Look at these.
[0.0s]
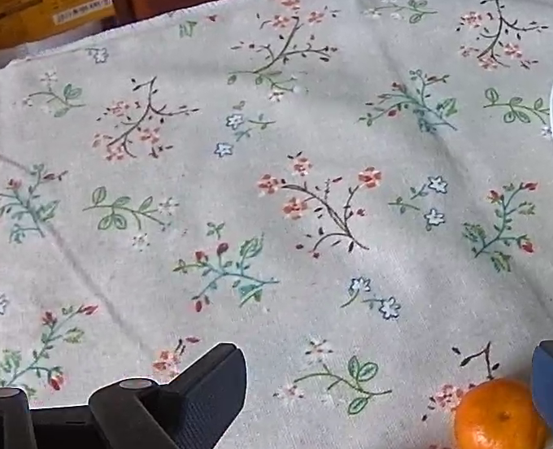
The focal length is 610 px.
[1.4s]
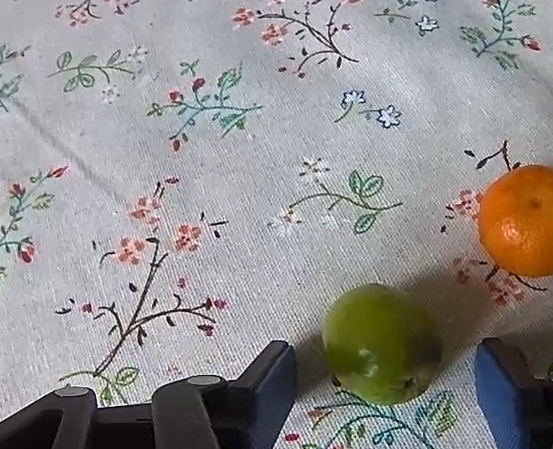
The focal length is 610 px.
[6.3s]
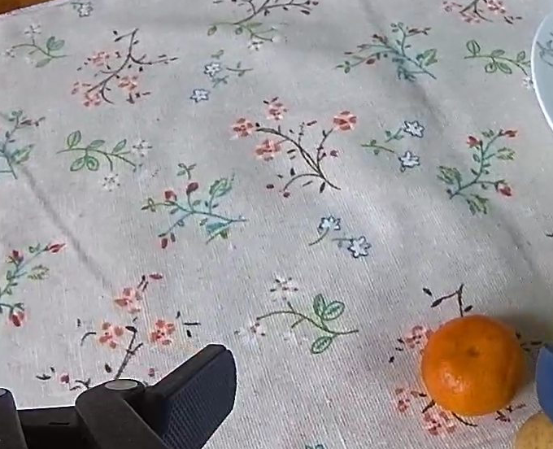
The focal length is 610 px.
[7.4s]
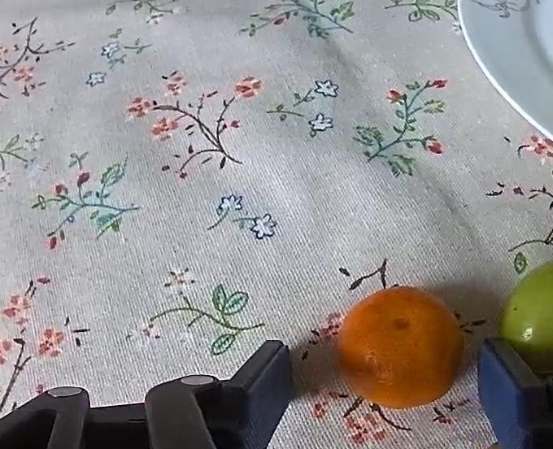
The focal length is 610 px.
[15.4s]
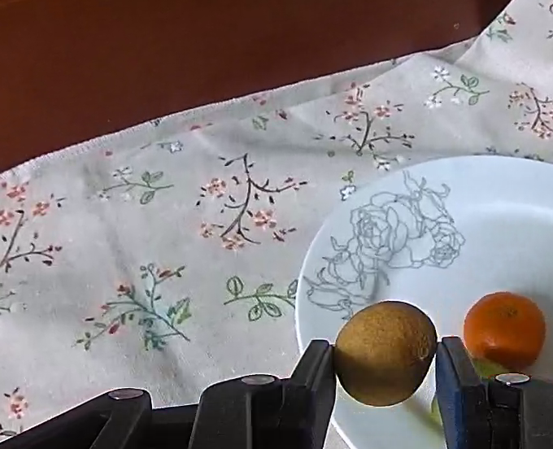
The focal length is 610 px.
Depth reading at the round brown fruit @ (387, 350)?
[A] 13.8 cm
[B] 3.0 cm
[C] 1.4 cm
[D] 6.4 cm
[A]
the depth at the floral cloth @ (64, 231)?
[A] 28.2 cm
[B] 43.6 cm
[A]
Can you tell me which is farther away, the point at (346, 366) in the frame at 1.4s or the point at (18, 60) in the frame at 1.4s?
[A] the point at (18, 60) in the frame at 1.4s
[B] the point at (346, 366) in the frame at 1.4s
[A]
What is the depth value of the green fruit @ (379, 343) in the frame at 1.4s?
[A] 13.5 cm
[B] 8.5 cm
[A]
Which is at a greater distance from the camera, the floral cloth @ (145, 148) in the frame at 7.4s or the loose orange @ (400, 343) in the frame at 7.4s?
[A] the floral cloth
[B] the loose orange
[A]
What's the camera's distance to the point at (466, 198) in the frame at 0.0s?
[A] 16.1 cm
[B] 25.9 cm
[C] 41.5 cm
[B]
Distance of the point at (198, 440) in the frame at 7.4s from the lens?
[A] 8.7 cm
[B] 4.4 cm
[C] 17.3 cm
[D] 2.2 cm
[A]
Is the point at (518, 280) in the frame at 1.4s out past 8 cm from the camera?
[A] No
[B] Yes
[B]
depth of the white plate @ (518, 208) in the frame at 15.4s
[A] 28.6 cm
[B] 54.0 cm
[A]
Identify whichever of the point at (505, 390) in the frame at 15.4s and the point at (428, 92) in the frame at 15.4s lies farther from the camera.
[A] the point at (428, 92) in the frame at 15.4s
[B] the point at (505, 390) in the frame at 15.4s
[A]
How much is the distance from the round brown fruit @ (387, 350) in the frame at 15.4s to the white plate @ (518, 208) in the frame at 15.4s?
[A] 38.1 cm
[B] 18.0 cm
[B]
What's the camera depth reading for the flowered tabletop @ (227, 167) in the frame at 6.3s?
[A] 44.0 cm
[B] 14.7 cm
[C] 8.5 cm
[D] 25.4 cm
[D]
